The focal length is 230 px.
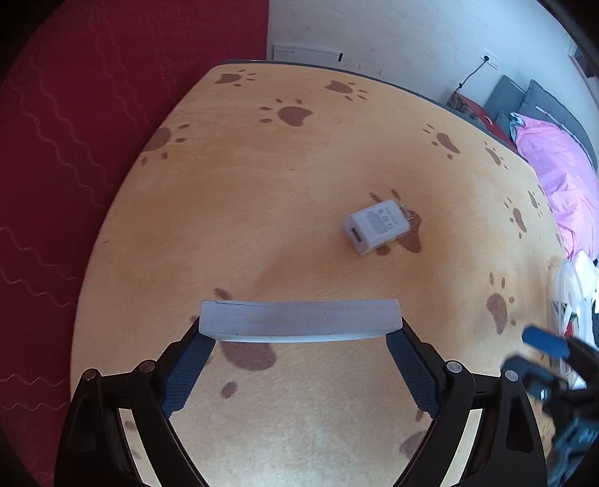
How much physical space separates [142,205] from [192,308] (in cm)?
10.8

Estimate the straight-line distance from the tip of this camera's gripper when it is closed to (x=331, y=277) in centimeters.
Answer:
4.4

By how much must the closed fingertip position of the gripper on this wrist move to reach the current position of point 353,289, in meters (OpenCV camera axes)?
(0.039, -0.009, 0.032)

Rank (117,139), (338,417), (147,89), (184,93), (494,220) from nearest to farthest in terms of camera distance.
(338,417)
(117,139)
(147,89)
(494,220)
(184,93)

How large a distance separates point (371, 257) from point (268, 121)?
17.9cm

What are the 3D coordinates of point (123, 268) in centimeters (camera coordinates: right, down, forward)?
(-14.2, 1.2, 14.6)

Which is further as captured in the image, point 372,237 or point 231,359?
point 372,237

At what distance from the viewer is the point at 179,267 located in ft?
0.502

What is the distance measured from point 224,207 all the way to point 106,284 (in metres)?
0.121

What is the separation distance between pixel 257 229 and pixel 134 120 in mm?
203

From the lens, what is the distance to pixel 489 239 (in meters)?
0.201

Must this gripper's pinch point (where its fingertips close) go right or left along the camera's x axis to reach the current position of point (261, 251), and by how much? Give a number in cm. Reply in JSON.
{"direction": "left", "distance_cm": 2.8}

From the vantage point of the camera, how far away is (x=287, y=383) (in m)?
0.133

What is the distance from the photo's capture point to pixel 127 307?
13.6 cm

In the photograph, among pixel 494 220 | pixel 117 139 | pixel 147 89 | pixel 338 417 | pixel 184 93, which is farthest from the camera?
pixel 184 93

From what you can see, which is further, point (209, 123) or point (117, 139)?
point (209, 123)

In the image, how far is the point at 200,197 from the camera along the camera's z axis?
0.177m

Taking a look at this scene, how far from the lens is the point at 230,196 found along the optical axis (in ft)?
0.592

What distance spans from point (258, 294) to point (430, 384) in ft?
0.391

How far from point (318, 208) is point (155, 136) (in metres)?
0.209

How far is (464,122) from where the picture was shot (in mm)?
308

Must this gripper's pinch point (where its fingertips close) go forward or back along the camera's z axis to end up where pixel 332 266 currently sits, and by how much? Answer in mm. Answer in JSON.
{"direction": "forward", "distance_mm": 37}

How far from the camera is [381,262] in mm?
173

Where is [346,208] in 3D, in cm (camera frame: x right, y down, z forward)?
(3.8, -3.8, 18.7)

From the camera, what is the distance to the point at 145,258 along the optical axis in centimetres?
15.2

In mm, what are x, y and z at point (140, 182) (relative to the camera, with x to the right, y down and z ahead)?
(-155, -70, 178)

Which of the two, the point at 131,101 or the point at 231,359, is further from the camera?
the point at 131,101
